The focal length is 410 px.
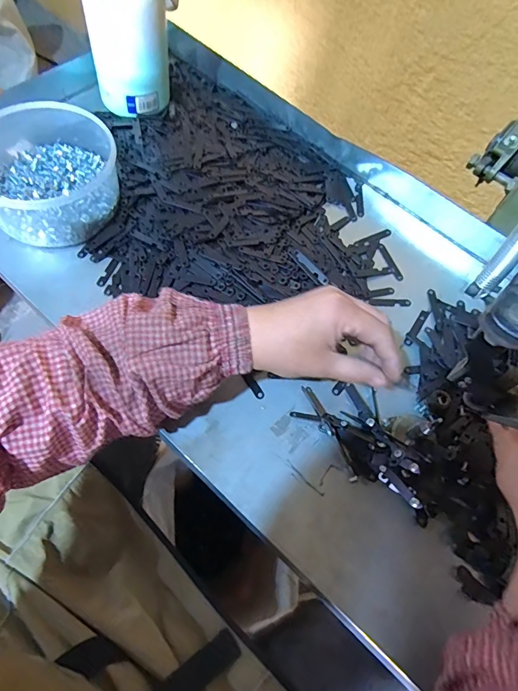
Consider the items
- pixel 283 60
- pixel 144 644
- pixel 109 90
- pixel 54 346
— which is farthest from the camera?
pixel 283 60

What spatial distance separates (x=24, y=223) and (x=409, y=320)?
0.417 metres

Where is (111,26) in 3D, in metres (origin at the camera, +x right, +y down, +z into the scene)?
(-0.165, -0.351, 0.461)

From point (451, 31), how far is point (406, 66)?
0.393ft

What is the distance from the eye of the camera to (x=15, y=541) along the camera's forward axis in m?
0.436

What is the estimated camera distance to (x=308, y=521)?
33.8 cm

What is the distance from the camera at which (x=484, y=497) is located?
36.3 centimetres

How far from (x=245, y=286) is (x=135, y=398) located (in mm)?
182

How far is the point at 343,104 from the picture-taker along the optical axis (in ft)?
4.394

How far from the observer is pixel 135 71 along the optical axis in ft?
1.654

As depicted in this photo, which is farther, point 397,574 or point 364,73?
point 364,73

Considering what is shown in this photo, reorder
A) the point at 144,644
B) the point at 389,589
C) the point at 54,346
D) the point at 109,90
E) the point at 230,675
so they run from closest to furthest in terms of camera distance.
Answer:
the point at 54,346, the point at 389,589, the point at 144,644, the point at 230,675, the point at 109,90

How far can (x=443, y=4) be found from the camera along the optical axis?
3.289 ft

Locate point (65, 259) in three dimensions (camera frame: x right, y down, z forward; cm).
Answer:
(-21.2, -9.3, 43.8)

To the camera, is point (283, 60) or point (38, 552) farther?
point (283, 60)

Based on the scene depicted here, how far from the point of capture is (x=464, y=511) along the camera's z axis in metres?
0.359

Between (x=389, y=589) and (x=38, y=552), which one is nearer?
(x=389, y=589)

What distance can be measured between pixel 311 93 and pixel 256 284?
1226mm

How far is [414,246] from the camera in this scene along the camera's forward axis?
50.0cm

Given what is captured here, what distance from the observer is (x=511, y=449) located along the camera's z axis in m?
0.296

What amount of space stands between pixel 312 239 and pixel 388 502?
288 millimetres

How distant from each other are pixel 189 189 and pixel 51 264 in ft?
0.580

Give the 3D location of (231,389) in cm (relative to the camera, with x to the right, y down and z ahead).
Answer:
(-2.7, 4.3, 38.5)
